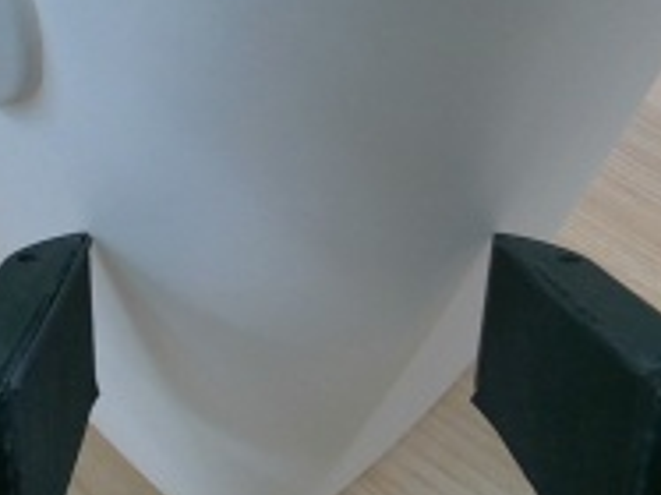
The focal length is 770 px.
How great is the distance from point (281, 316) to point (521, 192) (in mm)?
41

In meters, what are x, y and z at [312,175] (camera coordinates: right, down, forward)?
(-0.003, -0.009, 0.100)

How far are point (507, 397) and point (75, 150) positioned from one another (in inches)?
2.40

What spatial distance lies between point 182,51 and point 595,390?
5.8 cm

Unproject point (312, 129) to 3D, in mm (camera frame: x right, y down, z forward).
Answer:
(-2, -15, 95)

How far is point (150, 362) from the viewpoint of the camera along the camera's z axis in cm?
12.3

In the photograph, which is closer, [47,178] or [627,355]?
[627,355]

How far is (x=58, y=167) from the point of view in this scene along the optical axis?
0.093m

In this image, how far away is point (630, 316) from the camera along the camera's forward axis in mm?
85

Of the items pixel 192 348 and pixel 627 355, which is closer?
pixel 627 355

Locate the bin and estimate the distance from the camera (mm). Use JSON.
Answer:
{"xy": [323, 83], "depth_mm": 90}

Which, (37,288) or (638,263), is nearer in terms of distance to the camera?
(37,288)

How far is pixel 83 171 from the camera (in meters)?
0.090

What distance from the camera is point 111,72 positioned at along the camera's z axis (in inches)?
3.75

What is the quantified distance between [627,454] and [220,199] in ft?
0.186

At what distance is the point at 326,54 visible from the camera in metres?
0.087

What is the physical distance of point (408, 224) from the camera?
4.19 inches

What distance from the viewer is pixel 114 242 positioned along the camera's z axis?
96mm
